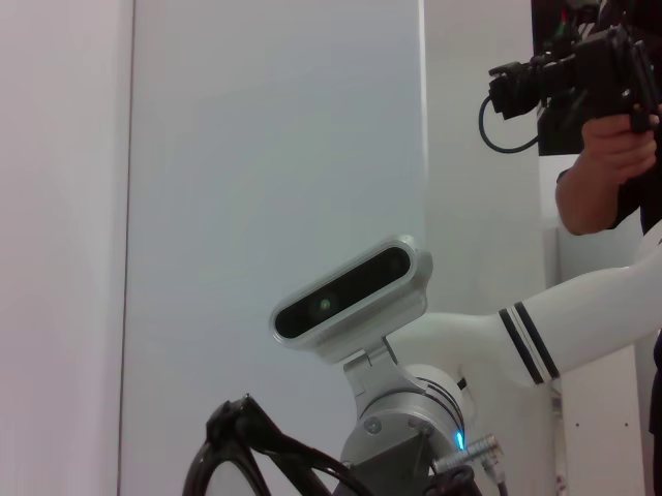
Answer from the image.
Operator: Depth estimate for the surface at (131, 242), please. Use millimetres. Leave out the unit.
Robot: 817
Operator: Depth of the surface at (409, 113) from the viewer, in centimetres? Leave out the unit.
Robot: 81.4
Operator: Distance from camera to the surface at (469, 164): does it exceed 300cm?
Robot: nope
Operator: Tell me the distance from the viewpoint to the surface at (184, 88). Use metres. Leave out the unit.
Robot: 0.848
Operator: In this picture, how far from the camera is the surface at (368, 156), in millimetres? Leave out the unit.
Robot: 808
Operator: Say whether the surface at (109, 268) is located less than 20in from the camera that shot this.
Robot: nope
